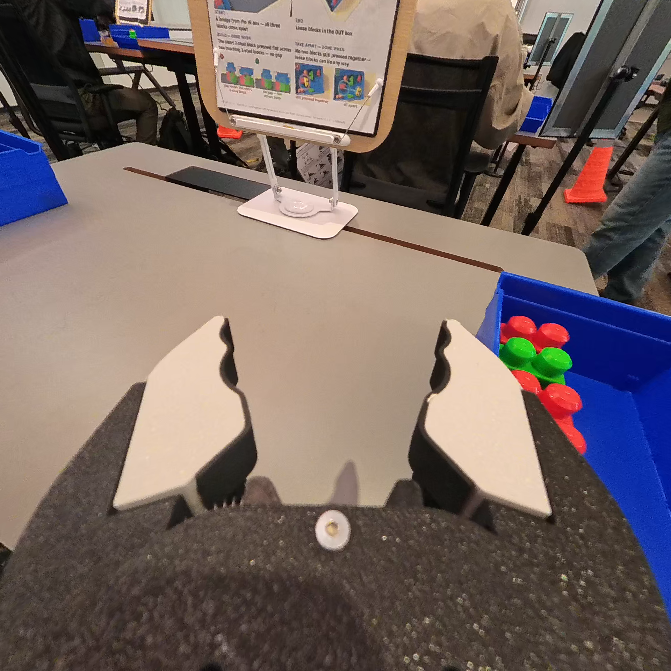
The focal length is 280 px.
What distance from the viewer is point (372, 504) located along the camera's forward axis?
24.6cm

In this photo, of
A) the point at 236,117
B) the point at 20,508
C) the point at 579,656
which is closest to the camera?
the point at 579,656

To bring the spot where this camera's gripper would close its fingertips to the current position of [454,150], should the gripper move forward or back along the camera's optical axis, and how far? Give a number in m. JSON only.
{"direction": "forward", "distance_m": 0.821}

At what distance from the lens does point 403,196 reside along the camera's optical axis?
3.760 feet

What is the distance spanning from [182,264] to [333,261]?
24.9cm

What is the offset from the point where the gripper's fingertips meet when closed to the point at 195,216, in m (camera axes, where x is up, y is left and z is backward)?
(0.231, 0.283, -0.426)

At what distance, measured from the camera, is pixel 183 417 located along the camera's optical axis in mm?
74

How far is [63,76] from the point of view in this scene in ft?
5.341

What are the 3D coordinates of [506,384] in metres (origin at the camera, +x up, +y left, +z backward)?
(-0.015, -0.053, -0.087)

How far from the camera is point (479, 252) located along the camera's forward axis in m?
0.545

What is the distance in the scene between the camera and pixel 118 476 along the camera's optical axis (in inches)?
2.38

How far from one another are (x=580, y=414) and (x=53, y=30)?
290.3cm

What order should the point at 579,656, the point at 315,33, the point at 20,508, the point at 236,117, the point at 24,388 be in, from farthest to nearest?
1. the point at 236,117
2. the point at 315,33
3. the point at 24,388
4. the point at 20,508
5. the point at 579,656

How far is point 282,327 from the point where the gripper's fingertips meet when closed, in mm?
248

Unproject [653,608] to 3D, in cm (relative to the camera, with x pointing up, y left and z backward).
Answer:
(-4.3, -5.0, -4.4)

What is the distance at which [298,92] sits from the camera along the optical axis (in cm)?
44.0

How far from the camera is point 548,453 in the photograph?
0.067m

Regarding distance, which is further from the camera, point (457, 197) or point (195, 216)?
point (457, 197)

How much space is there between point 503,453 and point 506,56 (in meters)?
1.194

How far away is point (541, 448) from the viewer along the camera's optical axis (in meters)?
0.068

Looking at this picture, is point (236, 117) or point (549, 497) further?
point (236, 117)

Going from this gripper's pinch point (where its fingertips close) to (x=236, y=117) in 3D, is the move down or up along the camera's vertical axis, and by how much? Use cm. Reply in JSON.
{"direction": "up", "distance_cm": 36.2}

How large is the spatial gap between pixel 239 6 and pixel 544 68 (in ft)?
15.847

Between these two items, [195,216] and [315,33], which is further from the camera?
[195,216]

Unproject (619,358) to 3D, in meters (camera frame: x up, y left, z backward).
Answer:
(-0.027, -0.326, -0.323)

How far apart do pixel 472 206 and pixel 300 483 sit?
2.913 metres

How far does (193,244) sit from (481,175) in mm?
3564
